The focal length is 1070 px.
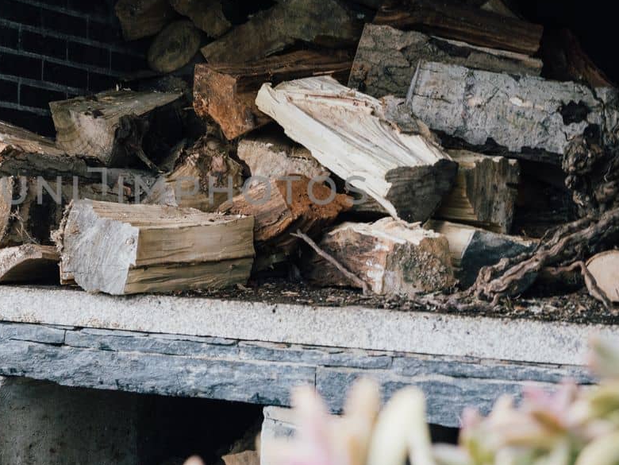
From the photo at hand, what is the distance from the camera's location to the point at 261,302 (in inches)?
115

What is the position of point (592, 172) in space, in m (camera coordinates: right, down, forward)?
(0.82, -0.18, 3.26)

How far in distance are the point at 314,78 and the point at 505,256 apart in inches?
35.5

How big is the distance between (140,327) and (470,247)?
982mm

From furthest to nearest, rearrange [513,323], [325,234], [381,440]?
[325,234]
[513,323]
[381,440]

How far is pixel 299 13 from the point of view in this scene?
3761 mm

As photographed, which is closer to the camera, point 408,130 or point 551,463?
point 551,463

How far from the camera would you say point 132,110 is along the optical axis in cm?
370

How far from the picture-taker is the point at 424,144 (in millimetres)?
3294

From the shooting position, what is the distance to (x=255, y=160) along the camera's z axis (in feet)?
11.7

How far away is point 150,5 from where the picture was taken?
4.02 meters

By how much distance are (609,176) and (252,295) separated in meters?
1.11

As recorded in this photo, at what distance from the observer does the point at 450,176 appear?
328 cm

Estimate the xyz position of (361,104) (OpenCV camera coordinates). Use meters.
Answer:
(0.16, -0.40, 3.43)

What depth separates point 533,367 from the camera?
2662 millimetres

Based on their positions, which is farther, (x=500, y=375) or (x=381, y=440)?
(x=500, y=375)

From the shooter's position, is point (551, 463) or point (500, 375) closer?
point (551, 463)

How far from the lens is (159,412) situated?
4.10 meters

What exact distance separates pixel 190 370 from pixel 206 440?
142cm

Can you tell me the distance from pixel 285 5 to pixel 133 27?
674mm

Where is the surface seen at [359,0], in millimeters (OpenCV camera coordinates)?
(180, -845, 3932)

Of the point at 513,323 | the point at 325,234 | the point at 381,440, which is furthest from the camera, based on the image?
the point at 325,234

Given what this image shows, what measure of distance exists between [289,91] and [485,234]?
0.79 metres
